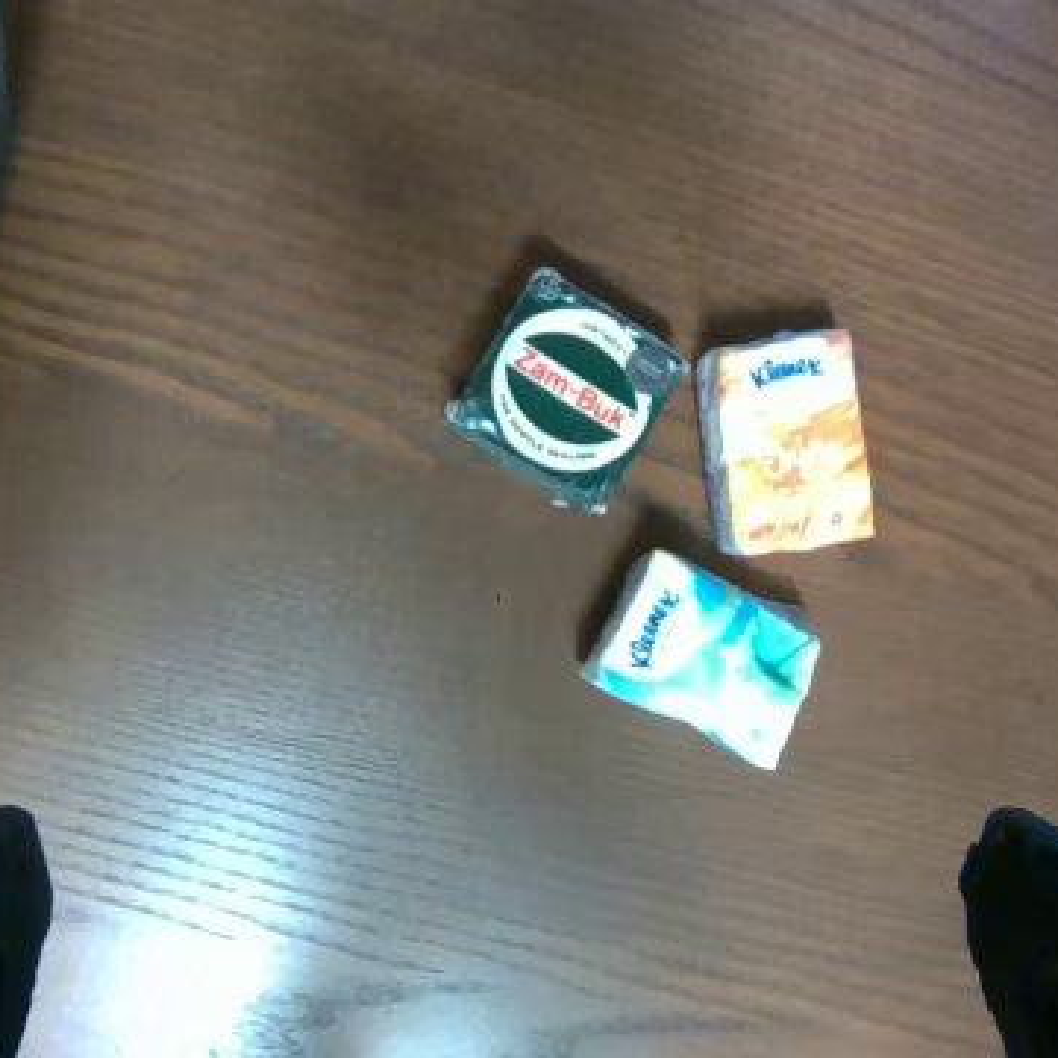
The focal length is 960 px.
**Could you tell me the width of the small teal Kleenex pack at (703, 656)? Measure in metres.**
0.048 metres

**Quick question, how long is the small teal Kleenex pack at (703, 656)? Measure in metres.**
0.072 metres

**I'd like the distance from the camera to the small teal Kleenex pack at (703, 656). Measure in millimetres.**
322 millimetres

